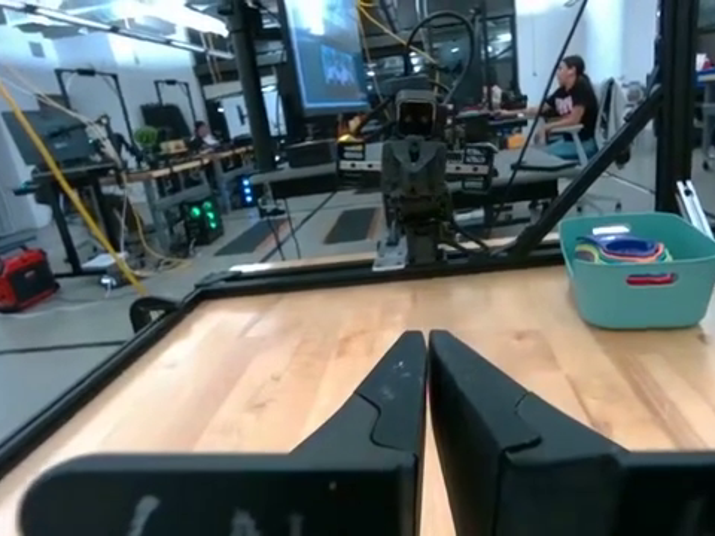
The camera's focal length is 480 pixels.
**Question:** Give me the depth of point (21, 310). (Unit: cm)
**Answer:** about 404.8 cm

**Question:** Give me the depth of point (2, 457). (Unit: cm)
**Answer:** about 44.2 cm

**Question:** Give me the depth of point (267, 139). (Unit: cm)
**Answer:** about 122.3 cm

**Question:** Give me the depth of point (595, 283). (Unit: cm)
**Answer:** about 48.0 cm

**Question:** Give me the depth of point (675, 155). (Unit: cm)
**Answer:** about 64.2 cm

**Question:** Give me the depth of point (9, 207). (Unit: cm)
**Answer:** about 501.5 cm

